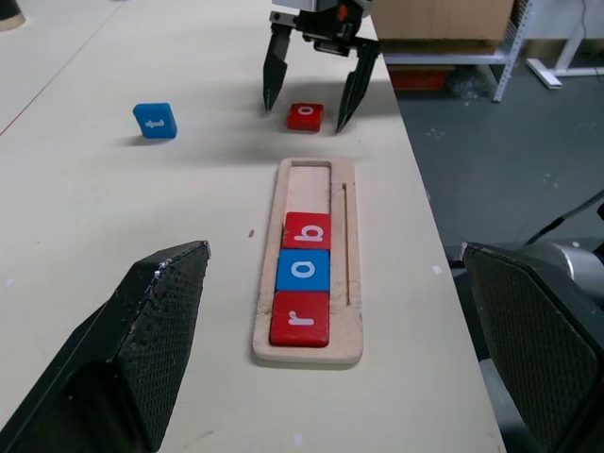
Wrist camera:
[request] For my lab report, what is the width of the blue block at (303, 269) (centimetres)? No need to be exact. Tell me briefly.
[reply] A gripper closing on the blue block at (303, 269) needs an opening of about 3cm.
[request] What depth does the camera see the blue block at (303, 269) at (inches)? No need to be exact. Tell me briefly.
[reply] The estimated depth of the blue block at (303, 269) from the camera is 9in.
